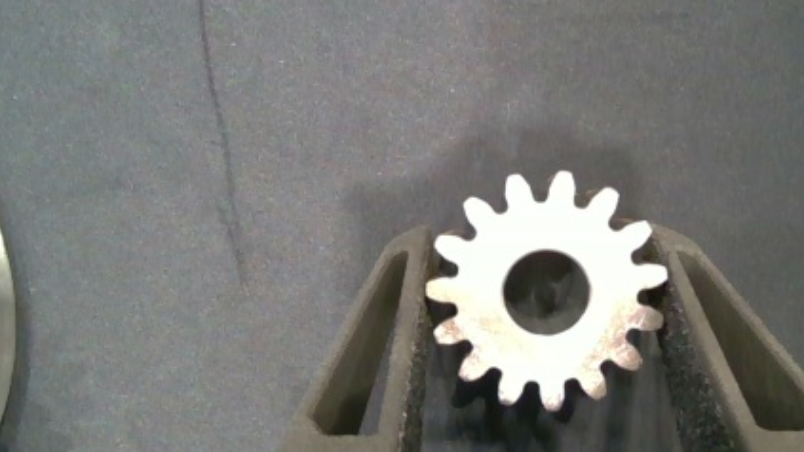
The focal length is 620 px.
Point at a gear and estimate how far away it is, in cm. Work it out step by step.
Pixel: (554, 242)
Edge pixels: (537, 383), (555, 175)
Span in pixels = √((555 - 537)² + (383 - 175)²) = 209 px
Real span ≈ 3.7 cm
Distance = focal length × real span / span in pixels = 620 × 3.7 / 209 = 11.0 cm
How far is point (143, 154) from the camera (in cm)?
13.0
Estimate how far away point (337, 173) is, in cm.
12.9
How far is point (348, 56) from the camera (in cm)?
12.6
